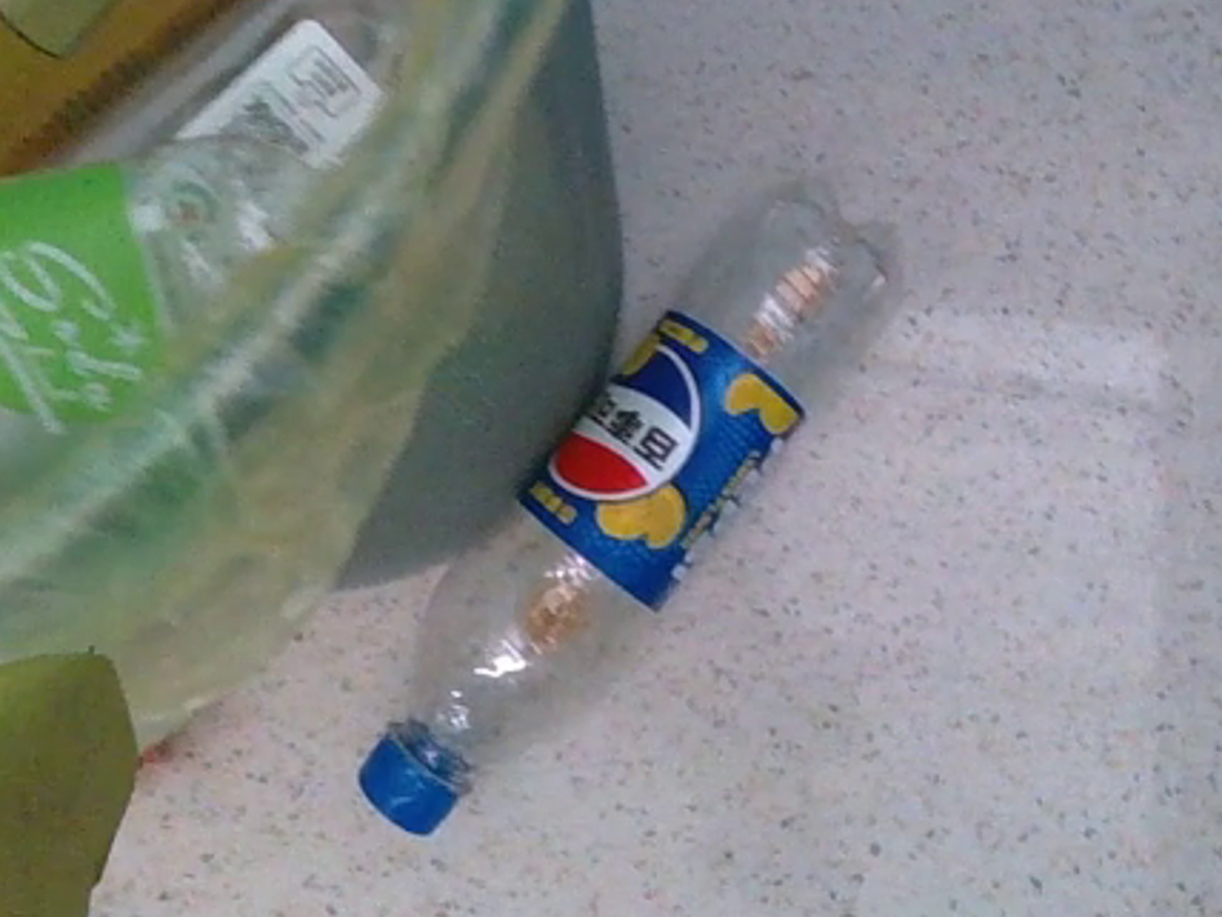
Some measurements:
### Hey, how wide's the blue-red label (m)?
0.050 meters

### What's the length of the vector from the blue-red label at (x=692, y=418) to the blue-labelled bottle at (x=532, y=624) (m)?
0.077 meters

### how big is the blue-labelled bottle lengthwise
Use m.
0.227 meters

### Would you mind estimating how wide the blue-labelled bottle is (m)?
0.053 meters

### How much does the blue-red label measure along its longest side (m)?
0.075 meters

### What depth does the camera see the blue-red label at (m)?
0.334 meters

